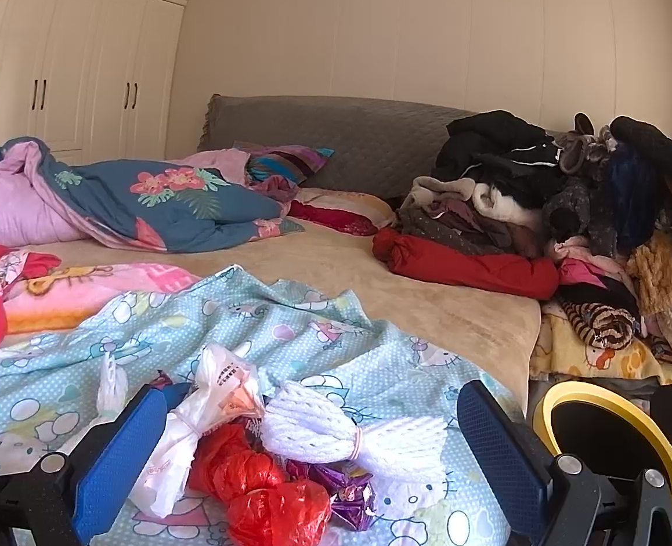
How far is point column 39, row 327 from where the picture was taken?
0.37 metres

Is it point column 386, row 382 or point column 360, row 53 that's farther from the camera?
point column 360, row 53

I need to know: is point column 242, row 164 over 0.65 metres from the camera? Write 1 for yes and 0 for no.
1

Can you estimate how far point column 386, row 382 is from point column 242, row 164?
1.30 metres

